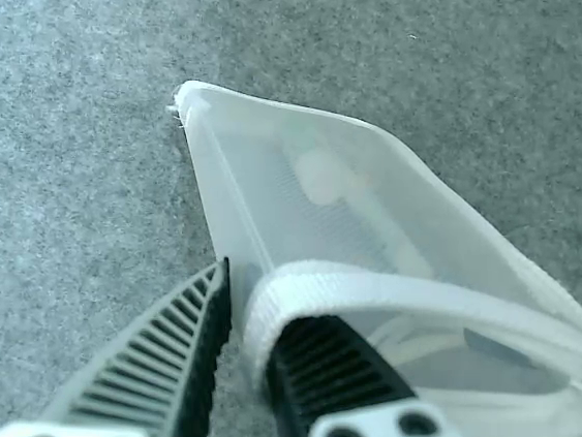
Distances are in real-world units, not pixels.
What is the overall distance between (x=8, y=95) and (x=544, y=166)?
312 mm

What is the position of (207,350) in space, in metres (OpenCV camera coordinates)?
(-0.018, 0.029, 0.101)

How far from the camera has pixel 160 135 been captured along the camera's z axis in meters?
0.260

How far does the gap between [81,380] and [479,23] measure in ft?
1.010

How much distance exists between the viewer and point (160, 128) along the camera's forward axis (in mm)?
261

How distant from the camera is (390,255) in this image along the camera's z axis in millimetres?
231

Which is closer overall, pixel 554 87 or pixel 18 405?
pixel 18 405

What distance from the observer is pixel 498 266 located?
263 millimetres

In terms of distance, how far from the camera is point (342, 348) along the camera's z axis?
0.094m

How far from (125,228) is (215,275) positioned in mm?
142

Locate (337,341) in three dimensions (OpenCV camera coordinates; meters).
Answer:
(0.010, 0.025, 0.096)

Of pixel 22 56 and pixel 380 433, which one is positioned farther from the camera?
pixel 22 56

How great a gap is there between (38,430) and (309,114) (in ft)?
0.730

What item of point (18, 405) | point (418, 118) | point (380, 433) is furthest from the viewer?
point (418, 118)

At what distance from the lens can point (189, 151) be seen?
10.29 inches

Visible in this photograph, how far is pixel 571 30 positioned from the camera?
0.309 m

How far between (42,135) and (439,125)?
0.227m

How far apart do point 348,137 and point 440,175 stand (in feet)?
0.202

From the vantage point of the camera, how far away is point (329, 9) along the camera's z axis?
0.943 ft

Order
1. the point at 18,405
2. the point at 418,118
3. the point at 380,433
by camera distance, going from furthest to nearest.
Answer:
the point at 418,118
the point at 18,405
the point at 380,433

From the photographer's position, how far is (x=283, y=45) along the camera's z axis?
279 mm

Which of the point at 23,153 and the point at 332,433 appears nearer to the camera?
the point at 332,433

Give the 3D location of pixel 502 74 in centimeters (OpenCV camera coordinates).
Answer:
(13.2, -9.0, 29.7)
